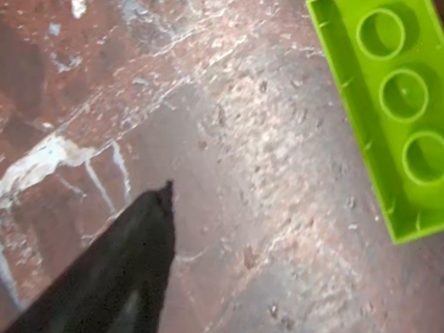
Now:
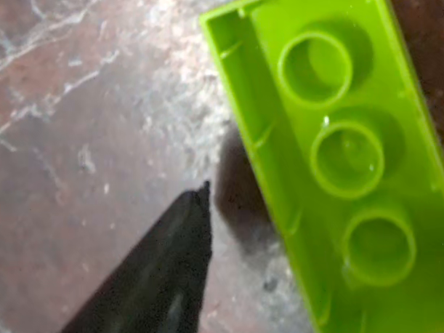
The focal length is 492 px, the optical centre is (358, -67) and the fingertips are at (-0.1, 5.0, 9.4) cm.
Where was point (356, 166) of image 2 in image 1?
[409, 102]
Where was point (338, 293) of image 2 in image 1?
[400, 194]
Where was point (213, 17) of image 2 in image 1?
[313, 0]
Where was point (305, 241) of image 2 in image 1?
[376, 156]
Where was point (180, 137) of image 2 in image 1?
[289, 94]
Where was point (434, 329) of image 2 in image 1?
out of view
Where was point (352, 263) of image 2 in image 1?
[408, 170]
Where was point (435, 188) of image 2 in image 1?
out of view
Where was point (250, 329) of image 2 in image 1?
[337, 239]
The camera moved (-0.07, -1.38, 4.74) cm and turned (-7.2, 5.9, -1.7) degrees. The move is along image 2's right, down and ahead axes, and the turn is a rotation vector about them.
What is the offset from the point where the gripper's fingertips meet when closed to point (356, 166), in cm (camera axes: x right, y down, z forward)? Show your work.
In image 1: (409, 102)
Lens distortion: small
With the camera's turn undone = (409, 102) rotated by (7.2, -5.9, 1.7) degrees = (353, 35)
Disparity in y = 35 - 166 = -131 px
Pixels from centre = 35 - (-67) = 102 px
Depth = (focal length * move down - pixels from centre * move ahead) / disparity = (492 * (-1.38) - 102 * 4.74) / (-131) = (-678.96 - 483.48) / (-131) = -1162.44 / (-131) = 8.9 cm
Right of the camera ≈ 0.0 cm
Down from the camera ≈ 3.9 cm
Offset = (right, down, depth) - fingertips = (0.0, 3.9, 8.9) - (-0.1, 5.0, 9.4) = (0.1, -1.1, -0.5) cm
Between the fingers? maybe
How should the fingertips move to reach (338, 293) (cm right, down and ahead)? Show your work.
In image 1: (400, 194)
Lens distortion: small
With the camera's turn undone = (400, 194) rotated by (7.2, -5.9, 1.7) degrees = (342, 119)
Disparity in y = 119 - 293 = -174 px
Pixels from centre = 119 - (-67) = 186 px
Depth = (focal length * move down - pixels from centre * move ahead) / disparity = (492 * (-1.38) - 186 * 4.74) / (-174) = (-678.96 - 881.64) / (-174) = -1560.6 / (-174) = 9.0 cm
Right of the camera ≈ -0.4 cm
Down from the camera ≈ 6.1 cm
Offset = (right, down, depth) - fingertips = (-0.4, 6.1, 9.0) - (-0.1, 5.0, 9.4) = (-0.3, 1.1, -0.4) cm
Between the fingers? yes
